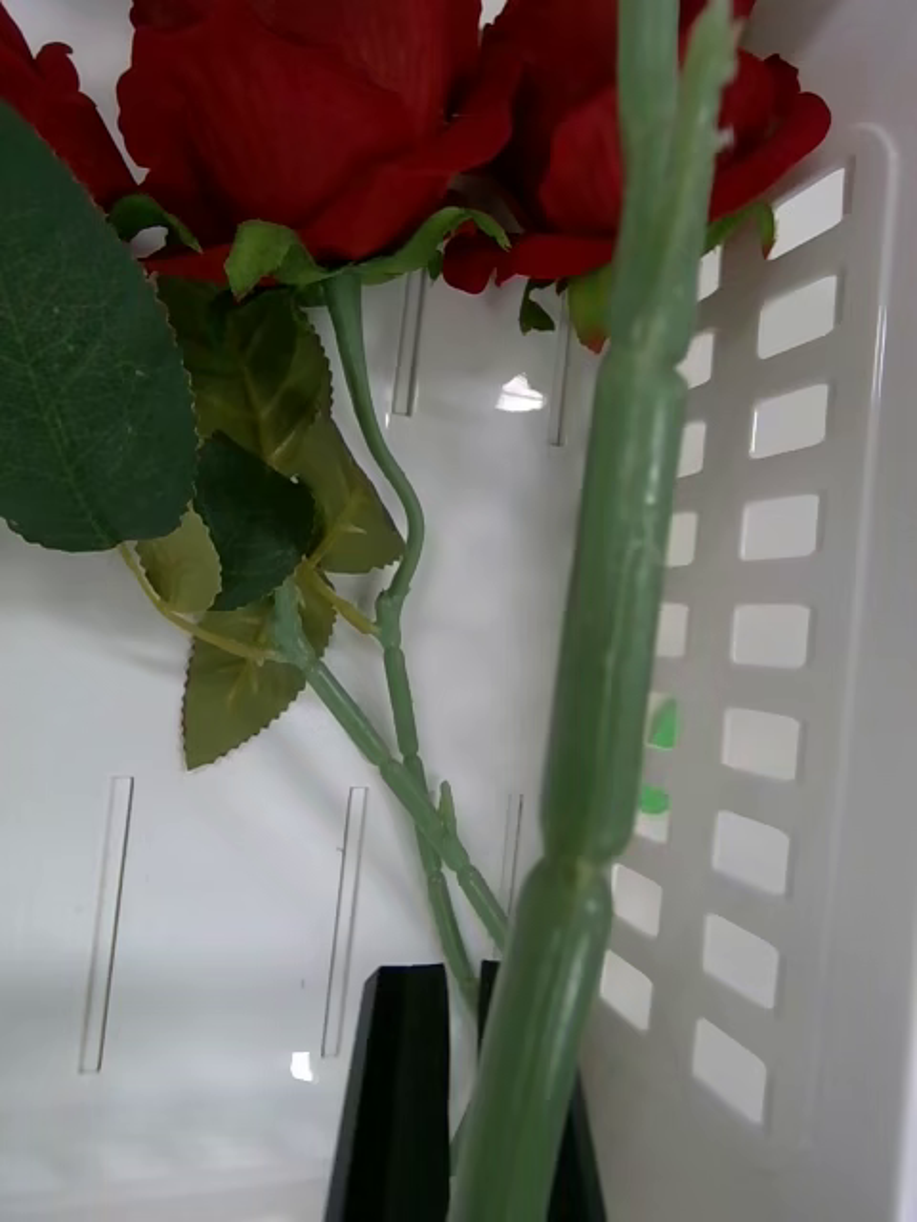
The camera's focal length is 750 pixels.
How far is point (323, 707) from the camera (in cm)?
19.7
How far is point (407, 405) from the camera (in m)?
0.205
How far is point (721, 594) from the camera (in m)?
0.189
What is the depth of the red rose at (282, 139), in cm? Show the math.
True size ≈ 6.9 cm
Opposite edges: (125, 139), (507, 139)
Size in pixels = 507 - 125 = 382 px
Distance = focal length × true size / size in pixels = 750 × 6.9 / 382 = 13.5 cm
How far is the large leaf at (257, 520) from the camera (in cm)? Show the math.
True size ≈ 2.9 cm
Opposite edges: (244, 450), (272, 591)
Size in pixels = √((272 - 244)² + (591 - 450)²) = 144 px
Distance = focal length × true size / size in pixels = 750 × 2.9 / 144 = 15.1 cm
